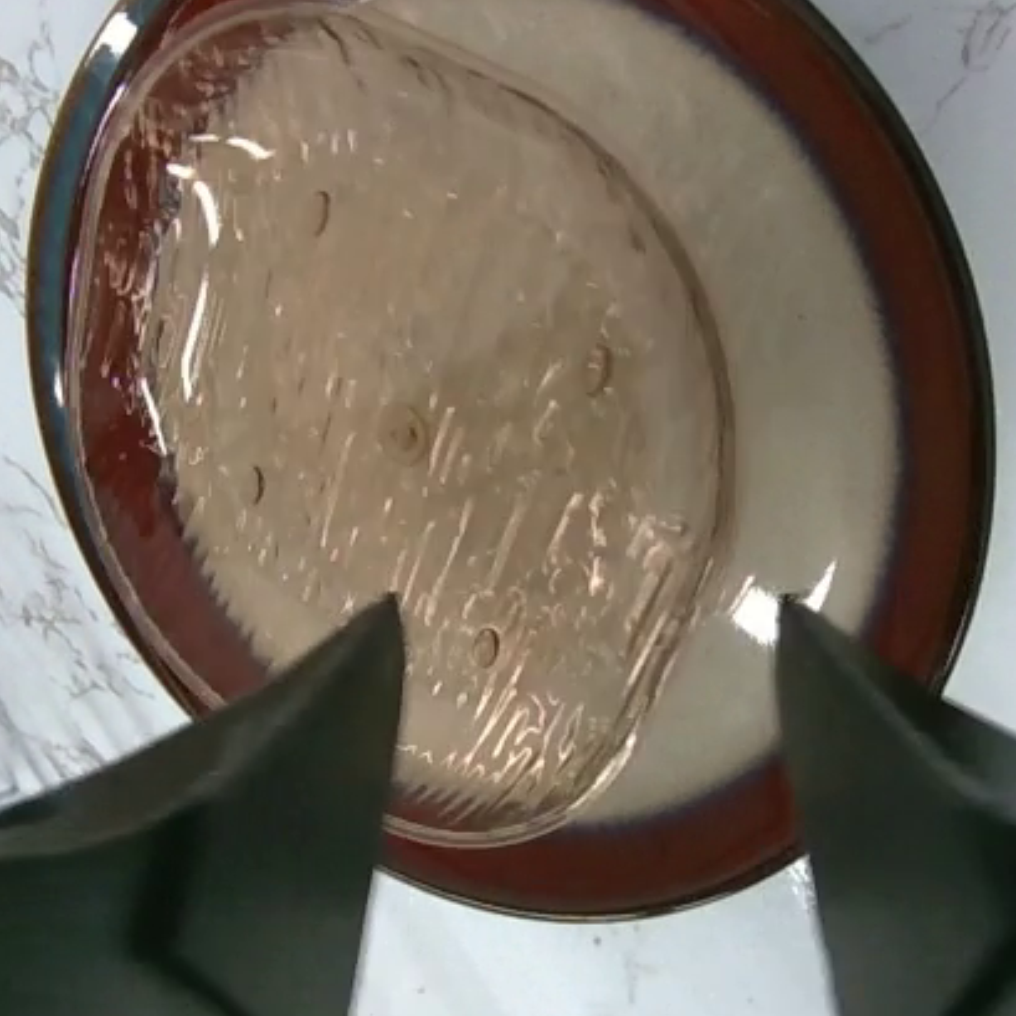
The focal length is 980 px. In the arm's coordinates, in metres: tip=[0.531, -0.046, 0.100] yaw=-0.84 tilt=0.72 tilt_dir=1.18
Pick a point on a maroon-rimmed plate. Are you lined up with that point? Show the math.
Maroon-rimmed plate: pixel (917, 426)
Spot straight below the gripper: (663, 553)
Offset right in the image ≈ 0.044 m
Offset up in the image ≈ 0.029 m
Image right, in the arm's axes = (cos(yaw), sin(yaw)) = (cos(-0.84), sin(-0.84)) = (0.667, -0.745)
Image up, in the arm's axes = (-sin(yaw), cos(yaw)) = (0.745, 0.667)
Move = offset right × image right + offset up × image up = 0.044 × (0.667, -0.745) + 0.029 × (0.745, 0.667) = (0.051, -0.013) m
Goal = tip + move = (0.531, -0.046) + (0.051, -0.013) = (0.582, -0.059) m
Length of the move = √(0.051² + (-0.013)²) = 0.053 m
Lined up (within 0.02 m)? 0.053 ≥ 0.02, so no
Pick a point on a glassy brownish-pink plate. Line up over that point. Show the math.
Glassy brownish-pink plate: pixel (396, 363)
Spot straight below the gripper: (663, 553)
Offset right in the image ≈ -0.058 m
Offset up in the image ≈ 0.034 m
Image right, in the arm's axes = (cos(yaw), sin(yaw)) = (cos(-0.84), sin(-0.84)) = (0.667, -0.745)
Image up, in the arm's axes = (-sin(yaw), cos(yaw)) = (0.745, 0.667)
Move = offset right × image right + offset up × image up = -0.058 × (0.667, -0.745) + 0.034 × (0.745, 0.667) = (-0.013, 0.066) m
Goal = tip + move = (0.531, -0.046) + (-0.013, 0.066) = (0.518, 0.020) m
Length of the move = √((-0.013)² + 0.066²) = 0.067 m
Lined up before the move (within 0.02 m)? 0.067 ≥ 0.02, so no
